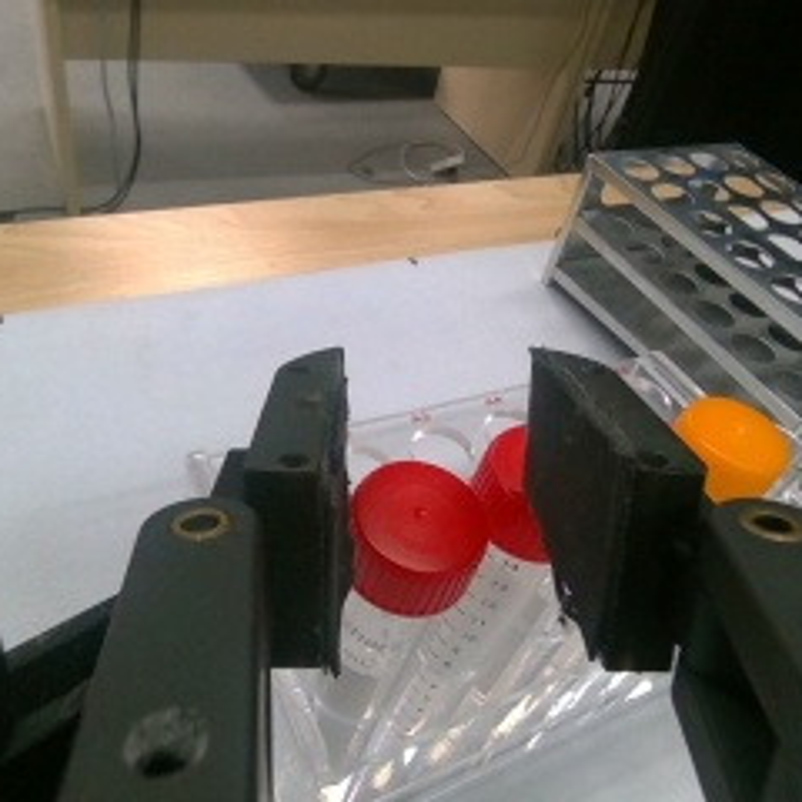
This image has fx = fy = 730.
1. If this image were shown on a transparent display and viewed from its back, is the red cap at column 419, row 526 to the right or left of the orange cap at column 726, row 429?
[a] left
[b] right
b
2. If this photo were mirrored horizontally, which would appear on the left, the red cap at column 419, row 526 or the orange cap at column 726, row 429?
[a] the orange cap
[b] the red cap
a
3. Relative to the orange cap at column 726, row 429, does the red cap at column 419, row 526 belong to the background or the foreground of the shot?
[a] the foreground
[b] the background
a
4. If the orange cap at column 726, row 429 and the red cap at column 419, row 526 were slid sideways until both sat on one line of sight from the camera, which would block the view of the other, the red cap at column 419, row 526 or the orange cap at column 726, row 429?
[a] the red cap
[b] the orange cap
a
